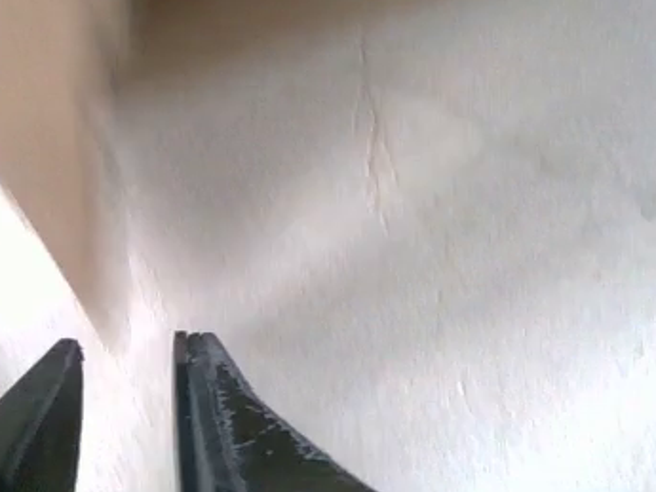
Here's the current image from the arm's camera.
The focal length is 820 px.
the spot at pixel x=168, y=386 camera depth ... 20.5 cm
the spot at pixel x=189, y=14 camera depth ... 23.7 cm
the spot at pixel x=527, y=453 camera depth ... 22.3 cm
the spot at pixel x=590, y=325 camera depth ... 23.8 cm
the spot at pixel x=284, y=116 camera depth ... 23.5 cm
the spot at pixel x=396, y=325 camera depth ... 22.4 cm
